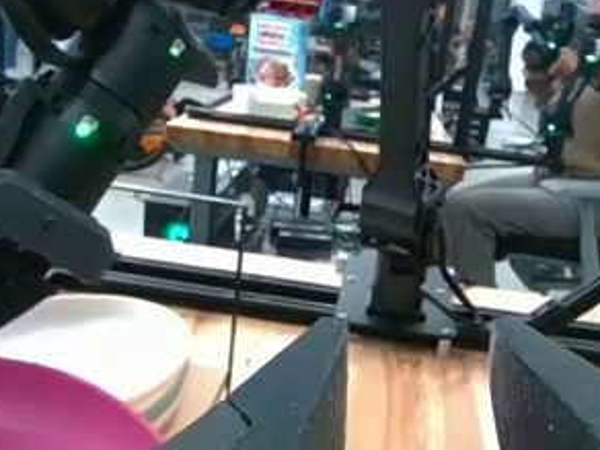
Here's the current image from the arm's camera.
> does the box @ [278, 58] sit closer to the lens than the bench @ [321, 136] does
no
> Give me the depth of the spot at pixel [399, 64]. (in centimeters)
58.6 centimeters
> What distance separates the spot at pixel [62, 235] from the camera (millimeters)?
273 millimeters
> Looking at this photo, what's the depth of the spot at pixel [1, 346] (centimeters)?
48.0 centimeters
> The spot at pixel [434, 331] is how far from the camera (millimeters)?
687 millimeters
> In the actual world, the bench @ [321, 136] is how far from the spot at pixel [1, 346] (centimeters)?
141.1 centimeters
